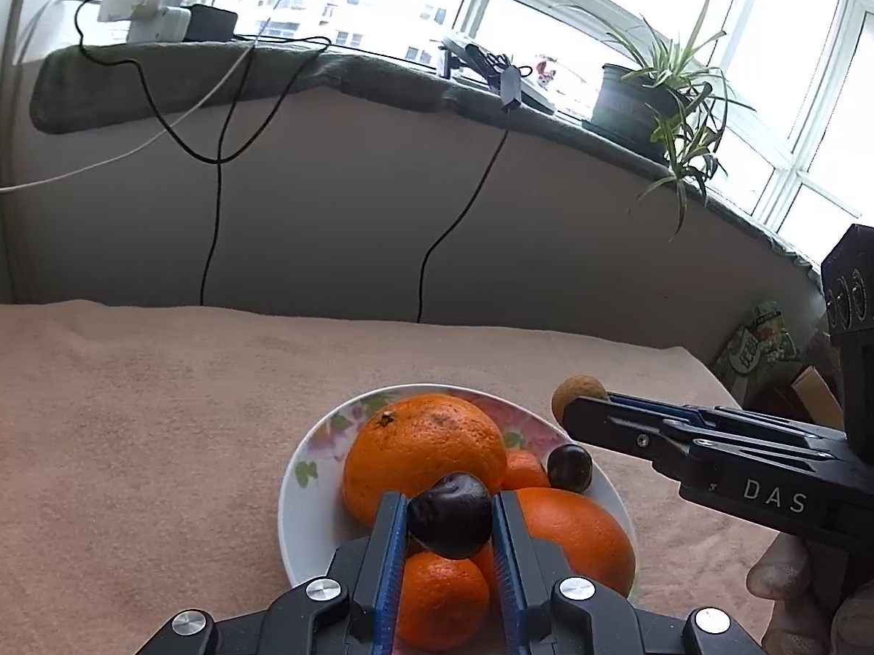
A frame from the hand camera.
Of the two, the partly hidden mandarin at 525,469 and the potted spider plant, the one nearest the camera is the partly hidden mandarin.
Of the two, the flowered plate and the small mandarin at 439,600, the one nearest the camera is the small mandarin.
Of the two, the large orange and the pink towel, the one nearest the camera is the large orange.
Of the two, the dark purple-brown fruit at 452,514 and the small dark round fruit at 571,466, the one nearest the camera is the dark purple-brown fruit.
